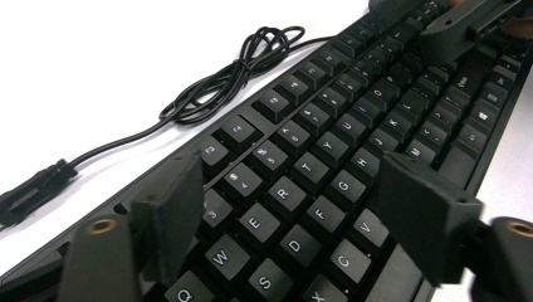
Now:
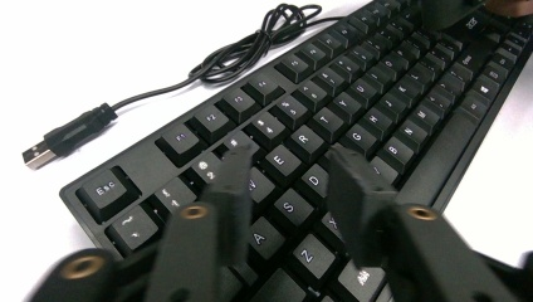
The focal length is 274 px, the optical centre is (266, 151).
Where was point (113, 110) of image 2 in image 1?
[72, 166]
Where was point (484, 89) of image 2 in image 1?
[483, 116]
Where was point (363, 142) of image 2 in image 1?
[351, 192]
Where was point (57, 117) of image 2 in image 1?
[10, 176]
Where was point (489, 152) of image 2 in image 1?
[492, 187]
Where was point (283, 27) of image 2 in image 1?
[263, 54]
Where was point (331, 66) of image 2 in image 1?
[314, 100]
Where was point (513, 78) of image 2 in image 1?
[513, 99]
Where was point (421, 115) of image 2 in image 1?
[415, 152]
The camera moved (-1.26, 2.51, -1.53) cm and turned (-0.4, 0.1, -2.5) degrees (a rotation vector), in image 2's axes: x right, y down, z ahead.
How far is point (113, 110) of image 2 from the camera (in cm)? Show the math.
In image 1: (72, 166)
Lens distortion: small
Corrected for the turn = (72, 166) rotated by (0.4, -0.1, 2.5) degrees = (71, 156)
Parallax in y = 156 - 110 = 46 px
Pixels from centre = 156 - 151 = 5 px
Depth = (focal length * move down - pixels from centre * move ahead) / parallax = (274 * 2.51 - 5 * (-1.53)) / 46 = (687.74 - (-7.65)) / 46 = 695.39 / 46 = 15.1 cm
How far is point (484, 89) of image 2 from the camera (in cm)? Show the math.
In image 1: (483, 116)
Lens distortion: small
Corrected for the turn = (483, 116) rotated by (0.4, -0.1, 2.5) degrees = (484, 124)
Parallax in y = 124 - 89 = 35 px
Pixels from centre = 124 - 151 = -27 px
Depth = (focal length * move down - pixels from centre * move ahead) / parallax = (274 * 2.51 - (-27) * (-1.53)) / 35 = (687.74 - 41.31) / 35 = 646.43 / 35 = 18.5 cm
